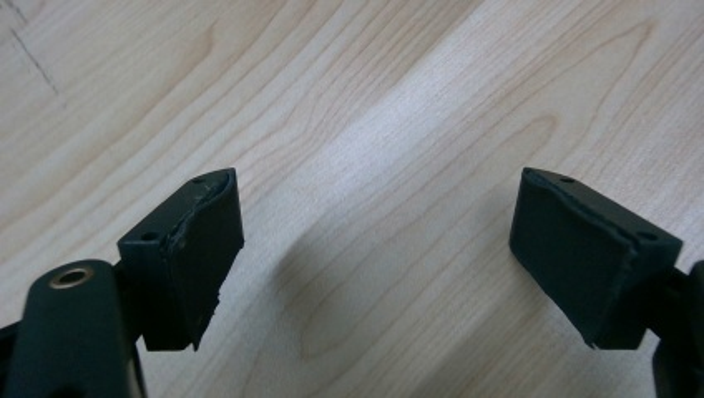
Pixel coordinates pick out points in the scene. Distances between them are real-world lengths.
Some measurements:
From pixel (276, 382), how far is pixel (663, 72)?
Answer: 15.1 centimetres
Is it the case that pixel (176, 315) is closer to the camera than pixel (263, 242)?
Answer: yes
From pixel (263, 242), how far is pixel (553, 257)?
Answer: 8.2 centimetres
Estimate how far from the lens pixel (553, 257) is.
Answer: 7.8 centimetres
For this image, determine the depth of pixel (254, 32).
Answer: 15.1 centimetres
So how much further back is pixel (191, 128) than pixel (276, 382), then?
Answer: 3.8 centimetres
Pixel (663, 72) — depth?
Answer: 11.3 centimetres
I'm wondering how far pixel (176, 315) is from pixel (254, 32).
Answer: 12.4 centimetres
